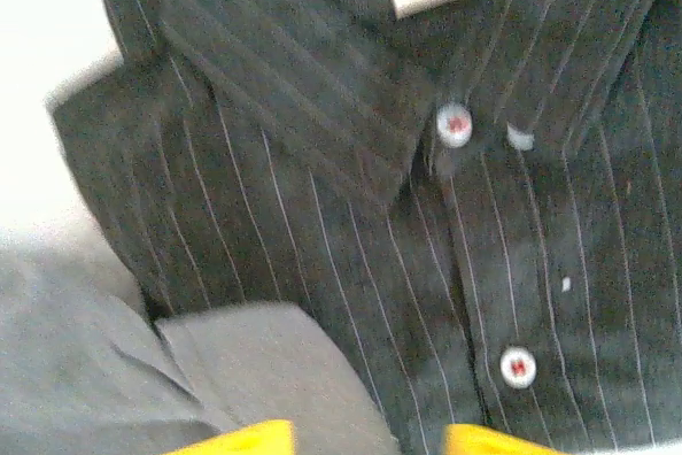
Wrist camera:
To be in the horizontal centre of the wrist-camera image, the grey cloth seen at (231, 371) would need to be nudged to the right.
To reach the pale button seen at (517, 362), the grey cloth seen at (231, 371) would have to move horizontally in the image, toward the right.
